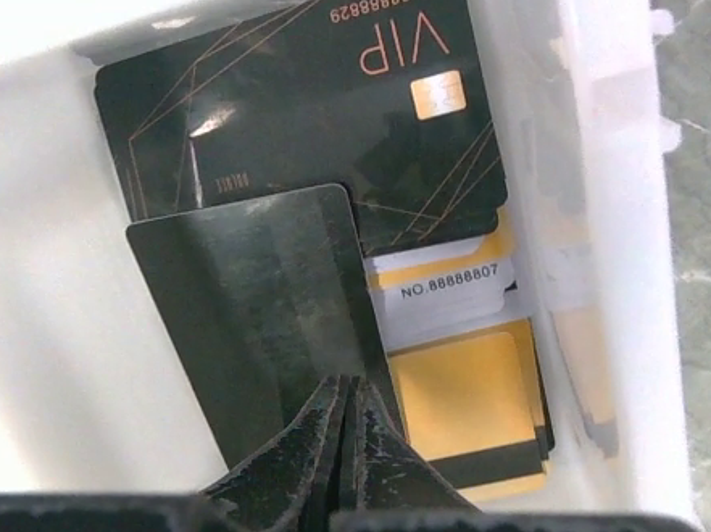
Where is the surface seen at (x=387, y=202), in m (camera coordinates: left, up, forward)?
(-0.008, 0.015, 0.149)

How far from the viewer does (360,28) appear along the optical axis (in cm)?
13.8

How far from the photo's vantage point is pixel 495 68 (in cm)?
14.4

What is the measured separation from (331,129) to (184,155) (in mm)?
35

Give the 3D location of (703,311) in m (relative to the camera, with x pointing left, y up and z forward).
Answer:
(-0.097, -0.013, 0.171)

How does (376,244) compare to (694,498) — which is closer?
(376,244)

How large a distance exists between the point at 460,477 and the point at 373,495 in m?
0.10

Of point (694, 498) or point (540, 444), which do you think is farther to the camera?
point (694, 498)

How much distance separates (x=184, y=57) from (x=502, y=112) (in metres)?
0.07

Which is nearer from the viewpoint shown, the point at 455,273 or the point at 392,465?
the point at 392,465

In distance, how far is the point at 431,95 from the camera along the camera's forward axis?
14.1 cm

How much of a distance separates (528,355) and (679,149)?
2.51 inches

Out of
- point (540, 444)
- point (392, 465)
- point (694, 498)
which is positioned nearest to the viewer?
point (392, 465)

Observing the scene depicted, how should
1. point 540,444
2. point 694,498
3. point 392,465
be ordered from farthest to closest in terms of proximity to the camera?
point 694,498 → point 540,444 → point 392,465

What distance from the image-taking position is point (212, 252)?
0.511 feet

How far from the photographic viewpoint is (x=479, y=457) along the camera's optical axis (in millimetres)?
170

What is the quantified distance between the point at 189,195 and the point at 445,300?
2.64 inches

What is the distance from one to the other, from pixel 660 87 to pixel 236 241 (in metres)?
0.11

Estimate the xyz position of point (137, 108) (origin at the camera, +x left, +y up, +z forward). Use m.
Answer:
(0.049, 0.035, 0.147)

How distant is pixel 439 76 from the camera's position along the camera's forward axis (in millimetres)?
140

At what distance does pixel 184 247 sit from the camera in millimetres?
155

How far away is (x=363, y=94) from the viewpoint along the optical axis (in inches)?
5.59

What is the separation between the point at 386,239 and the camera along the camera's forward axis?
152mm
